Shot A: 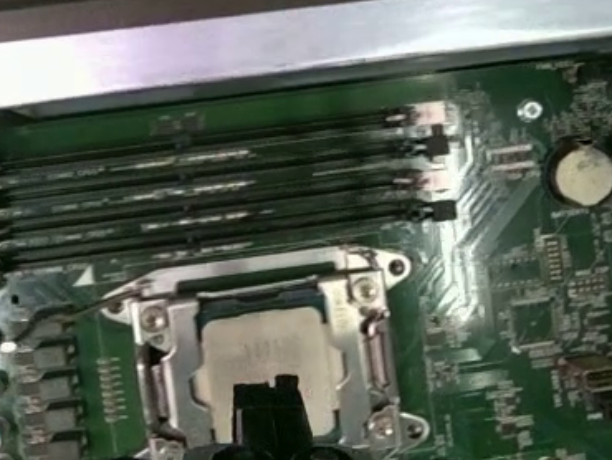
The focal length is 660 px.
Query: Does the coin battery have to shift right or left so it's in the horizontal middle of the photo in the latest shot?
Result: left
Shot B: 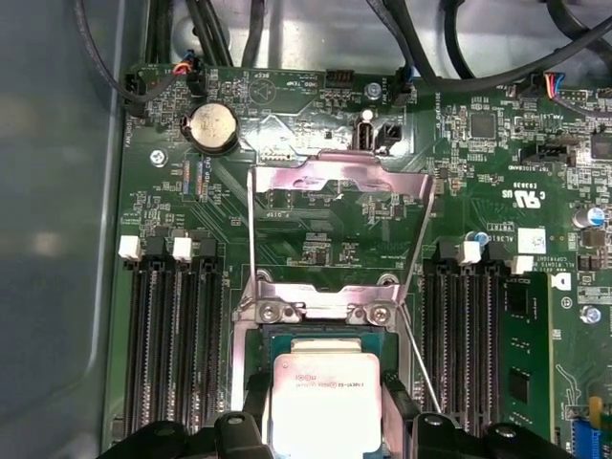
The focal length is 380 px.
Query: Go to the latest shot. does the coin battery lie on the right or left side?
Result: left
